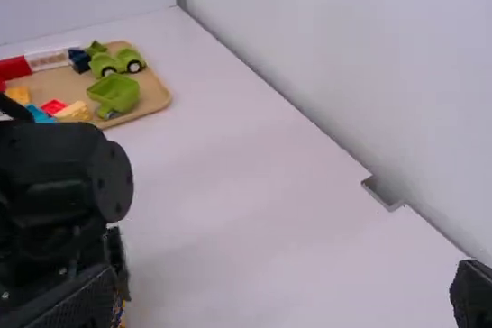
> Which vertical rule-of-thirds line is the green wheeled vehicle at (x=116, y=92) nearer to: left or right?
Left.
> If the green wheeled vehicle were pushed directly toward the centre of the photo, which way would it move in the image, right or left?
Right.
